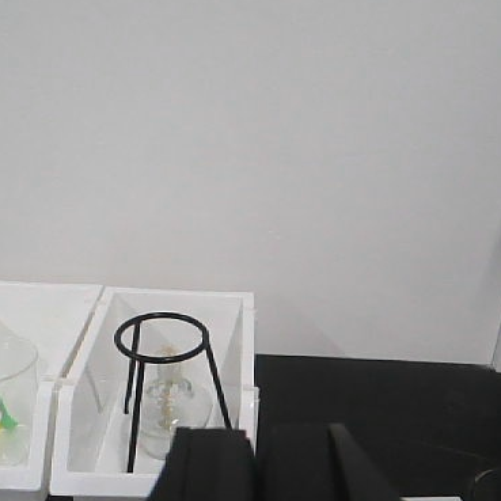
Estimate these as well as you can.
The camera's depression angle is 25 deg.
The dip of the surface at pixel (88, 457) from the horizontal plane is 82 deg.
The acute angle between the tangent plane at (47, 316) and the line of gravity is 6 deg.
